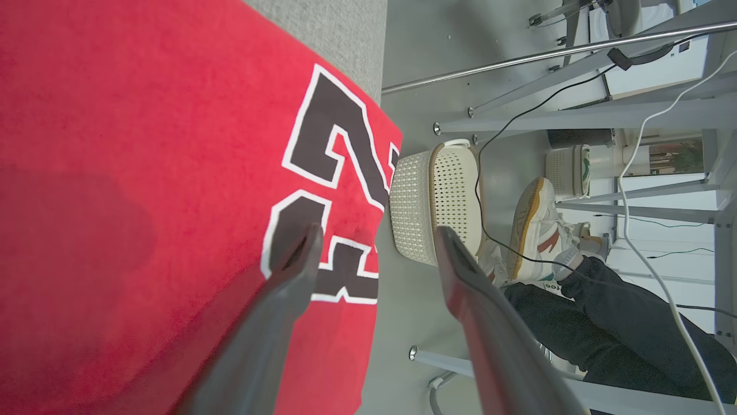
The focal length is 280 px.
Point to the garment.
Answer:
(144,173)

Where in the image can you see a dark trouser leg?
(604, 323)

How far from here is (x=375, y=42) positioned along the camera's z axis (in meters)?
0.20

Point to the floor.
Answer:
(403,310)

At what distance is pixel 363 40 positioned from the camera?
7.42 inches

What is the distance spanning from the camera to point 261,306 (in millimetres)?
70

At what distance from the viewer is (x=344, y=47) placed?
0.570 feet

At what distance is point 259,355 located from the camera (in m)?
0.06

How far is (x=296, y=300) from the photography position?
8.1 cm

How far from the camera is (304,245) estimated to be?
0.10 m

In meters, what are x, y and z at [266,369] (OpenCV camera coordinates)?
(-0.022, 0.035, 0.061)

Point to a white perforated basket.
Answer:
(438,202)

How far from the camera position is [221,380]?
0.177 feet
